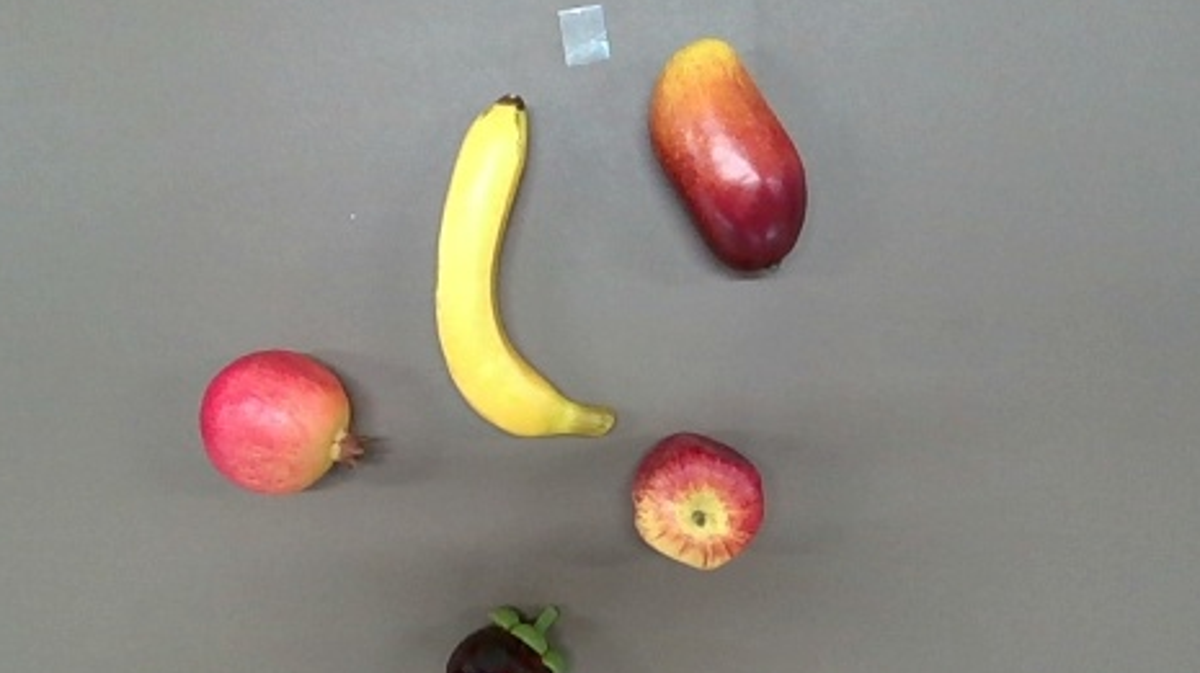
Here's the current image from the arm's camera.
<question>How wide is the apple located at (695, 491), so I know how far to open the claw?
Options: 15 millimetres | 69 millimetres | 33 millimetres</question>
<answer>69 millimetres</answer>
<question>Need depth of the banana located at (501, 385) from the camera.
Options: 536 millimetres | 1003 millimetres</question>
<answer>536 millimetres</answer>
